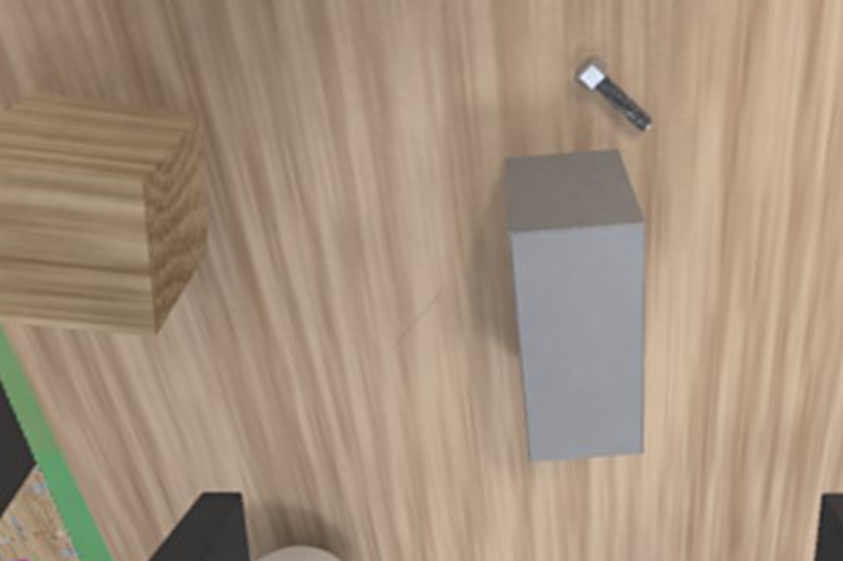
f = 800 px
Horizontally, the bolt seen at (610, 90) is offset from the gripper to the right.
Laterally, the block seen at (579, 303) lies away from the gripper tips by 1.0 centimetres right.
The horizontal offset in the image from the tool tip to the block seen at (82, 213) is 8.5 centimetres left.
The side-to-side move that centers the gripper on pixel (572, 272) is 0.8 centimetres right.
